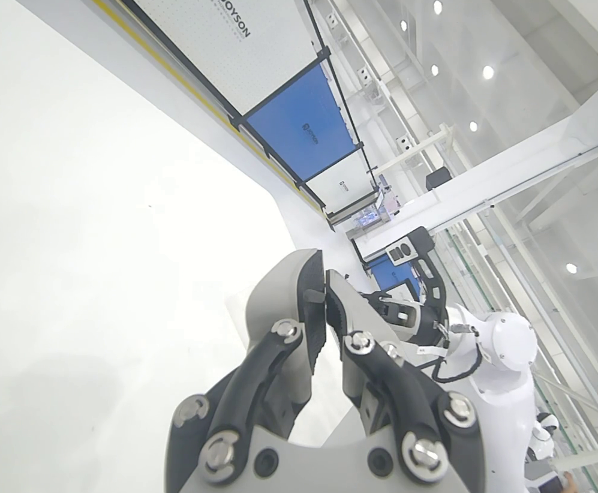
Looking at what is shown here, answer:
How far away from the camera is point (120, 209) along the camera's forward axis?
0.927 feet

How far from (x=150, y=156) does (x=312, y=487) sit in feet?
1.289

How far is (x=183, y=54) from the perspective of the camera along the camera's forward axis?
150.2cm

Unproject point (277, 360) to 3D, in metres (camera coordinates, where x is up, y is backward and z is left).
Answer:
(-0.035, -0.080, 0.006)

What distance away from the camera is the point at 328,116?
2103 mm

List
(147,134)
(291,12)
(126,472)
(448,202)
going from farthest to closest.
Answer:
1. (448,202)
2. (291,12)
3. (147,134)
4. (126,472)

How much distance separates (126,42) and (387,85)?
13.674 feet

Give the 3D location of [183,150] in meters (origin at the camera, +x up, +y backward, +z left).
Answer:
(0.147, -0.431, 0.176)

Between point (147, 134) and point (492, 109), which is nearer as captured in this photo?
point (147, 134)

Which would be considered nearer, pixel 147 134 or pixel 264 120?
pixel 147 134

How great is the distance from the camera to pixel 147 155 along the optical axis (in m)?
0.352

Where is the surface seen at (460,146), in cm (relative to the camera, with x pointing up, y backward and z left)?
(155.2, -401.7, -252.4)

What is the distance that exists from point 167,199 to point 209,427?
33.4 centimetres

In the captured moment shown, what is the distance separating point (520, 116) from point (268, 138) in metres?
2.993

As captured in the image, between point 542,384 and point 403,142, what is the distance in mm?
4418

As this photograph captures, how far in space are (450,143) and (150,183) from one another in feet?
15.058

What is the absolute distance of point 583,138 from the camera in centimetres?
208.7

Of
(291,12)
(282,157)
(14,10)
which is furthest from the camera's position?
(282,157)

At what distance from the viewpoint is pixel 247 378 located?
75mm

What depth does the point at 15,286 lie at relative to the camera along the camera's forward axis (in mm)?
184

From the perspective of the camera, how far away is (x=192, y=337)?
0.964ft

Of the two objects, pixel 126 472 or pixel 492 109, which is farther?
pixel 492 109

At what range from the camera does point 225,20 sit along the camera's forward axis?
1403 mm
